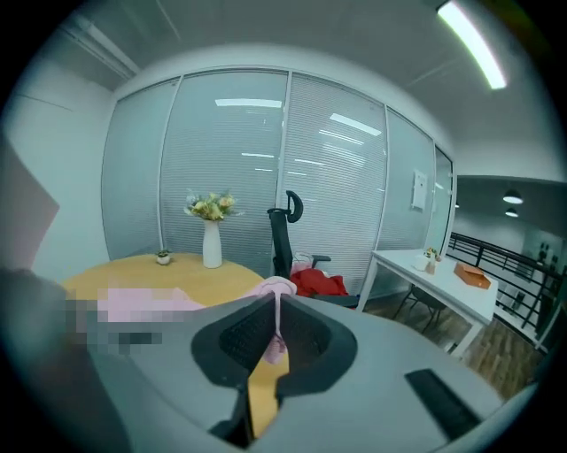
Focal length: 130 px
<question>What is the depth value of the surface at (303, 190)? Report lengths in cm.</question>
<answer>105.5</answer>
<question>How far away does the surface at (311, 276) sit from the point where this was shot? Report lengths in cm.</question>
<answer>76.7</answer>
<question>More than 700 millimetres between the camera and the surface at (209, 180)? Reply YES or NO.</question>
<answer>YES</answer>
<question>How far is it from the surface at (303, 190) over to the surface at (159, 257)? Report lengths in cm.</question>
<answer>105.3</answer>
